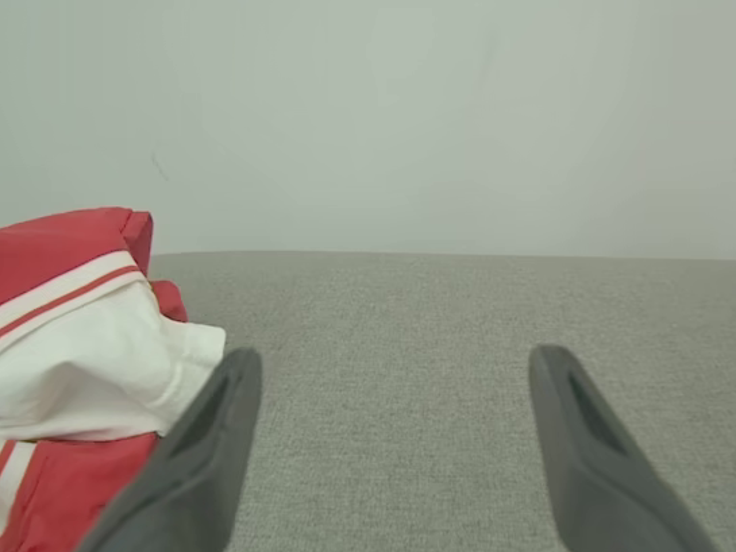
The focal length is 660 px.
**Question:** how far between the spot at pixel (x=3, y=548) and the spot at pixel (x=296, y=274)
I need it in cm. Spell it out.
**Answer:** twenty-seven centimetres

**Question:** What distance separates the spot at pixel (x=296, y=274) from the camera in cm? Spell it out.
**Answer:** forty-six centimetres

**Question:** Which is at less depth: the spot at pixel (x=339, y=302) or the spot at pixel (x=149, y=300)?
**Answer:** the spot at pixel (x=149, y=300)

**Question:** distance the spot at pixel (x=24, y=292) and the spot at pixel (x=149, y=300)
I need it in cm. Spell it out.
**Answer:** five centimetres

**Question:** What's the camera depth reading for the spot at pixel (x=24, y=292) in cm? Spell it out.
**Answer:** twenty-seven centimetres

